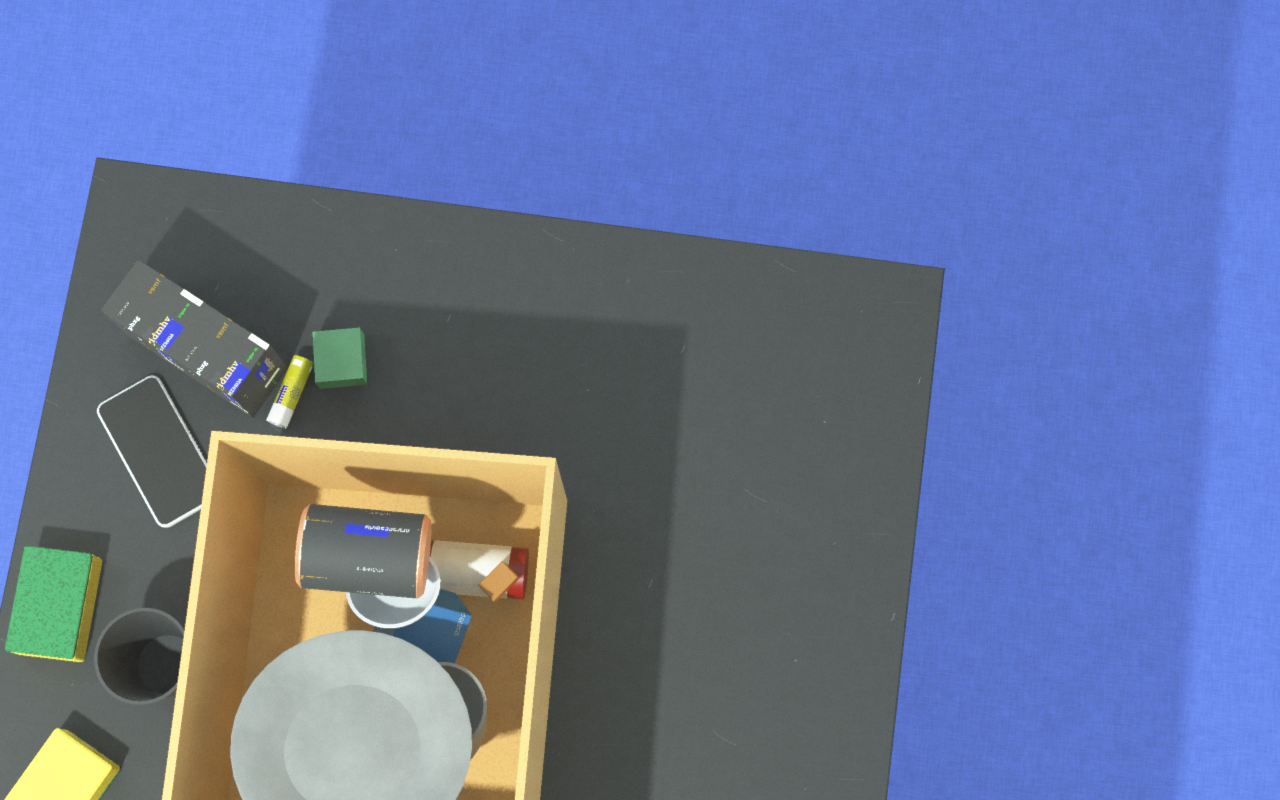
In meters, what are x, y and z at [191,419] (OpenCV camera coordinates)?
(-0.443, 0.019, 1.881)

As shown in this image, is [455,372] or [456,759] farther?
[455,372]

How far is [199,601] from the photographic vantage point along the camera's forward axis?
1.629 metres

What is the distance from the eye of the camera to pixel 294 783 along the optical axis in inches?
63.91

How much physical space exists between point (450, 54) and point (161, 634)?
4.200ft

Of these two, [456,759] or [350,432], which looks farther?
[350,432]

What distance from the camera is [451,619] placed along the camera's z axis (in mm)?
1727

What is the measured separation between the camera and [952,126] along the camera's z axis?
282.2 centimetres

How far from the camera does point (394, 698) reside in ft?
5.476

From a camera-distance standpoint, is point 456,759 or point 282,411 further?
point 282,411

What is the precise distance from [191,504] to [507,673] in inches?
13.79

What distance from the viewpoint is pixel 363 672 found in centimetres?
167.3

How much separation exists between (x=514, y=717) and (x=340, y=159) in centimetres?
124.6

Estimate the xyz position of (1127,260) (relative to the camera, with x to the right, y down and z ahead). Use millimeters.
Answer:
(710, -203, 2774)

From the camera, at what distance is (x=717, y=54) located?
2.850 meters

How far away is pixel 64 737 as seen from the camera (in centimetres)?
177.8

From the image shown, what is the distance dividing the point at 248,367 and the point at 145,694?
321 mm

